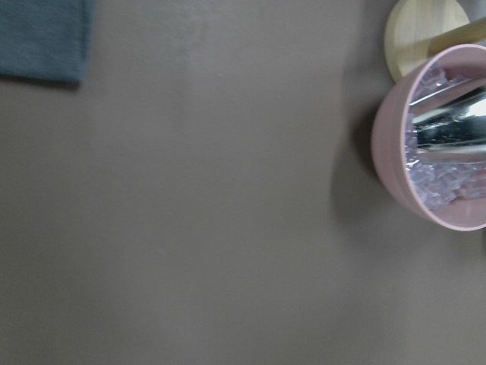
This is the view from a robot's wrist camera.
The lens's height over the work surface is 0.369 m.
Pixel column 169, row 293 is 0.000 m above the work surface.
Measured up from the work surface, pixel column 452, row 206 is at 0.053 m.
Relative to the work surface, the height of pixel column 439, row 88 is 0.051 m.
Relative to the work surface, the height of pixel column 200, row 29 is 0.000 m.
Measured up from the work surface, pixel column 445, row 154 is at 0.071 m.
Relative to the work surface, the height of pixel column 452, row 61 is 0.066 m.
